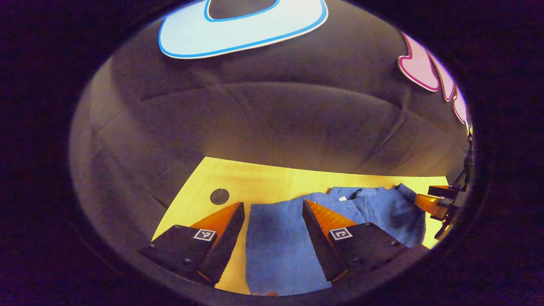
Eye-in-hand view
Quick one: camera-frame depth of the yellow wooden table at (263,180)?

~38.4 centimetres

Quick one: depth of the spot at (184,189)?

~36.9 centimetres

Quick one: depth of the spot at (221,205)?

~32.9 centimetres

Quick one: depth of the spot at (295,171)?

~39.1 centimetres

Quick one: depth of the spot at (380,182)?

~32.1 centimetres

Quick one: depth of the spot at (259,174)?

~40.2 centimetres

